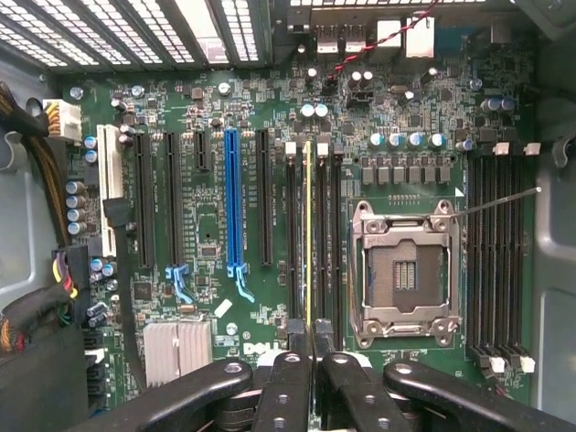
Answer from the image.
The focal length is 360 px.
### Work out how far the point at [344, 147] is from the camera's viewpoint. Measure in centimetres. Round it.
The depth is 25 cm.

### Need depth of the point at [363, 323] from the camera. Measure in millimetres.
I'd say 248 mm.

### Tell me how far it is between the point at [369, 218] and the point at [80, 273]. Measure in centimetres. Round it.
About 20 cm apart.

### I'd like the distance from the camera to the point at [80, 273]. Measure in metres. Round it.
0.24 m or so.

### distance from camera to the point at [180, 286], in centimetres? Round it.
Around 24 cm.

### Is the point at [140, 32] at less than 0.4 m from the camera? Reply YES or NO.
YES

